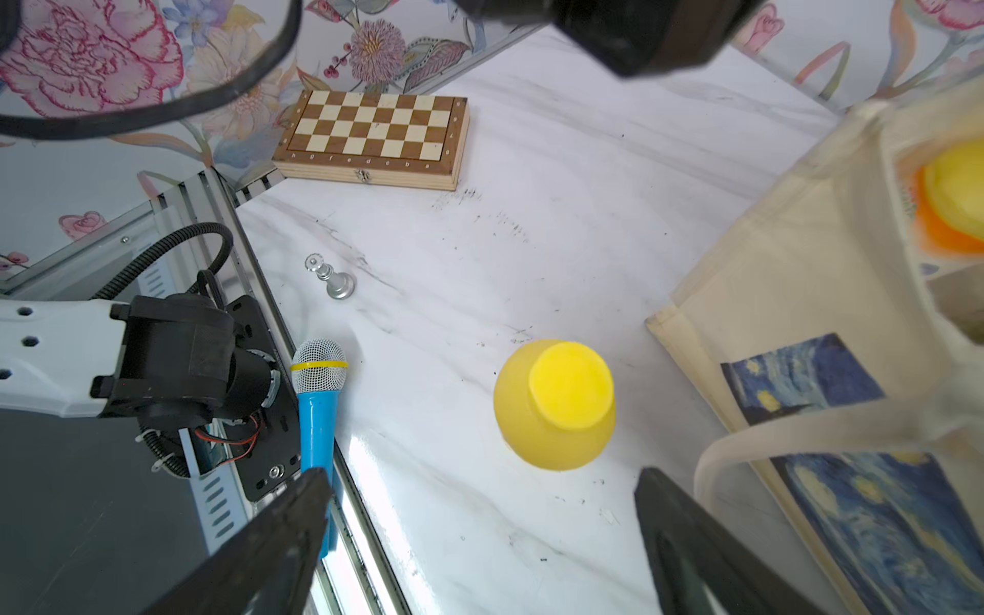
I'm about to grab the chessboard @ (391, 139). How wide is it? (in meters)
0.123
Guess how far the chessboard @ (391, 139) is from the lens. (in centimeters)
44.1
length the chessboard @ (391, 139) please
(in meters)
0.243
